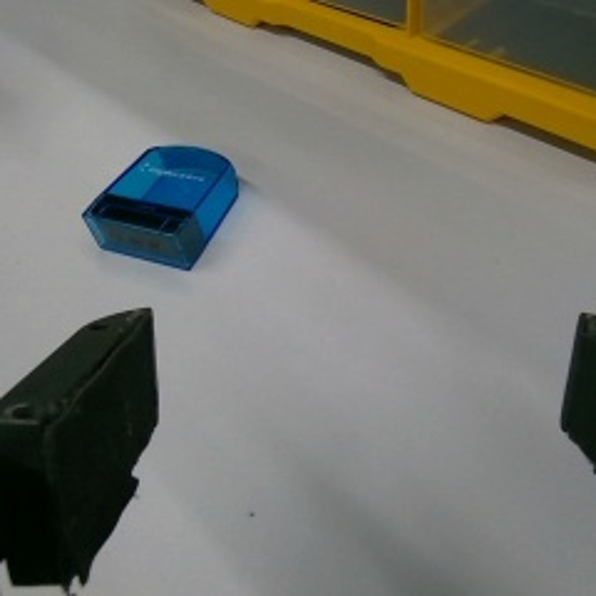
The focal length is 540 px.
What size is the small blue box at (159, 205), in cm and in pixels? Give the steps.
Physical span ≈ 6.1 cm
Edge pixels: (129, 253), (197, 147)
Apparent span = √((197 − 129)² + (253 − 147)²) = 126 px
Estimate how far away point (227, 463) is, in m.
0.18
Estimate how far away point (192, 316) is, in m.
0.22
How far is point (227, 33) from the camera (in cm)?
37.5
